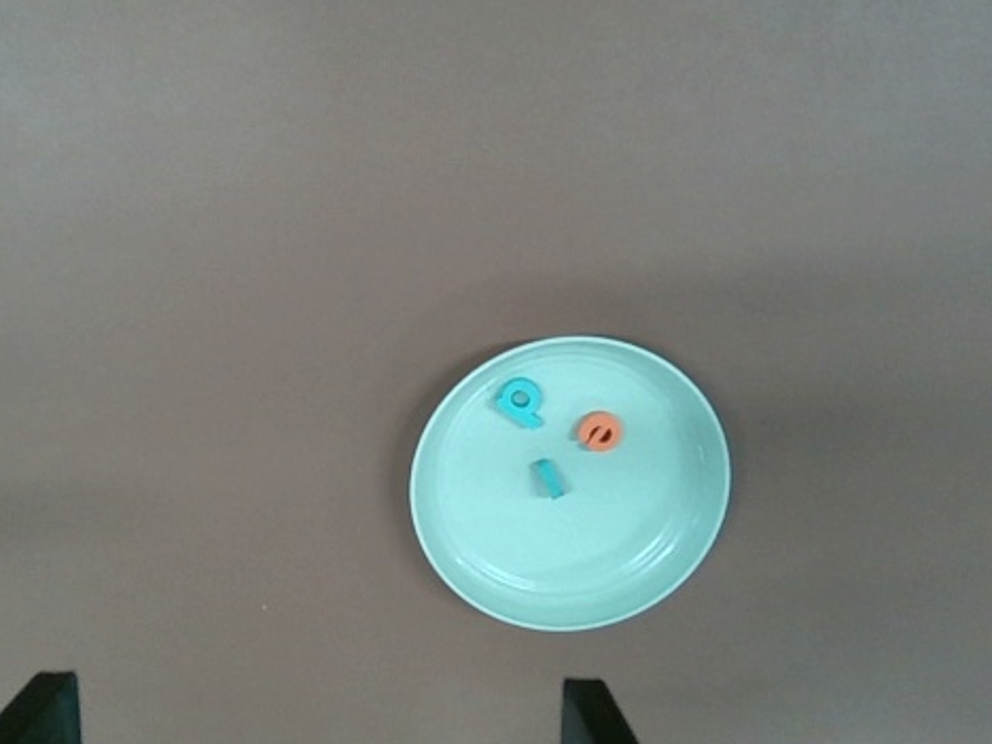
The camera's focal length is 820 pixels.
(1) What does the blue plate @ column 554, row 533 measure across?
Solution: 19.6 cm
